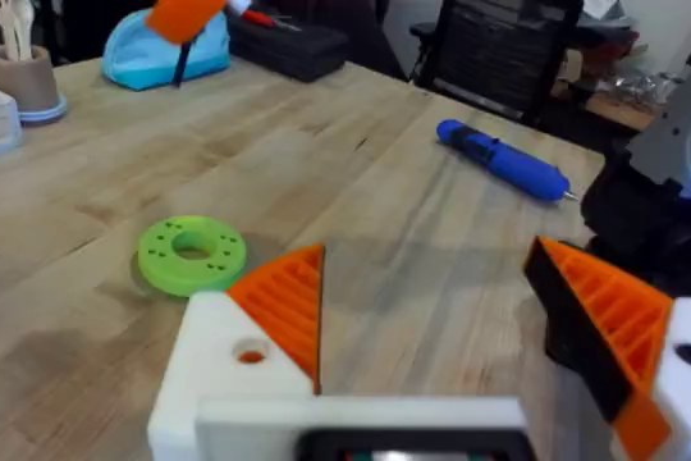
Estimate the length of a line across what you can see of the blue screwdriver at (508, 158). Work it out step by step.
True span ≈ 4.1 cm
Edges: (500, 176), (514, 149)
Apparent span = √((514 − 500)² + (176 − 149)²) = 30 px
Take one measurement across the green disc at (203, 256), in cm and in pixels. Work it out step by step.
True span ≈ 8.4 cm
Edges: (138, 256), (245, 256)
Apparent span = 245 − 138 = 107 px
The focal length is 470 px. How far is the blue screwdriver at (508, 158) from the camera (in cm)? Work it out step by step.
Distance from the camera = focal length × true span ÷ apparent span = 470 × 4.1 ÷ 30 = 64.2 cm
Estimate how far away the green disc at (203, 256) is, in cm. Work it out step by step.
Distance from the camera = focal length × true span ÷ apparent span = 470 × 8.4 ÷ 107 = 36.9 cm
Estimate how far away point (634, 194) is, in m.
0.387
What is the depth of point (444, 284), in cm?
45.1
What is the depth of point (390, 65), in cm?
178.3
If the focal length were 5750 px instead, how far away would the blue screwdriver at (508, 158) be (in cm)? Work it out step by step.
Distance from the camera = focal length × true span ÷ apparent span = 5750 × 4.1 ÷ 30 = 785.8 cm
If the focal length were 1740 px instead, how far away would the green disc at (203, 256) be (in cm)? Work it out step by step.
Distance from the camera = focal length × true span ÷ apparent span = 1740 × 8.4 ÷ 107 = 136.6 cm
